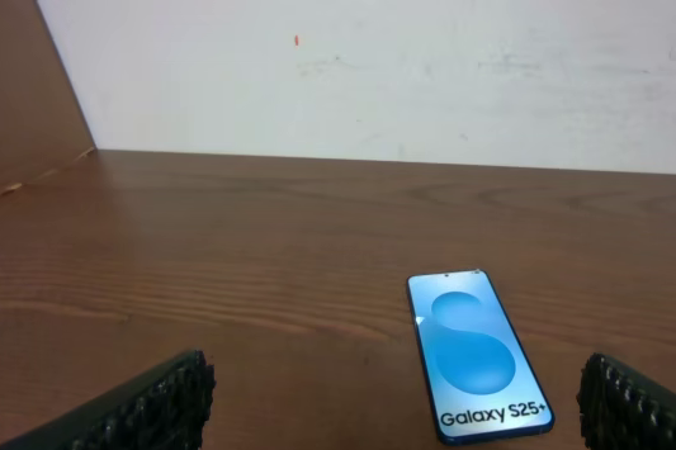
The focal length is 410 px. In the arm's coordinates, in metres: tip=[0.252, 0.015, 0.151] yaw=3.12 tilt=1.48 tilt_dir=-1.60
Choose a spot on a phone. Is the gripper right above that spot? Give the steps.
Phone: pixel (477, 355)
Spot straight below the gripper: below the image
Error right in the image ≈ 0.059 m
Error up in the image ≈ 0.141 m
Image right, in the arm's axes = (cos(yaw), sin(yaw)) = (cos(3.12), sin(3.12)) = (-1.000, 0.022)
Image up, in the arm's axes = (-sin(yaw), cos(yaw)) = (-0.022, -1.000)
Move = error right * image right + error up * image up = 0.059 * (-1.000, 0.022) + 0.141 * (-0.022, -1.000) = (-0.062, -0.140) m
Target = tip + move = (0.252, 0.015) + (-0.062, -0.140) = (0.190, -0.125) m
Distance to move = sqrt((-0.062)^2 + (-0.140)^2) = 0.153 m
Lined up (within 0.02 m)? 0.153 >= 0.02, so no
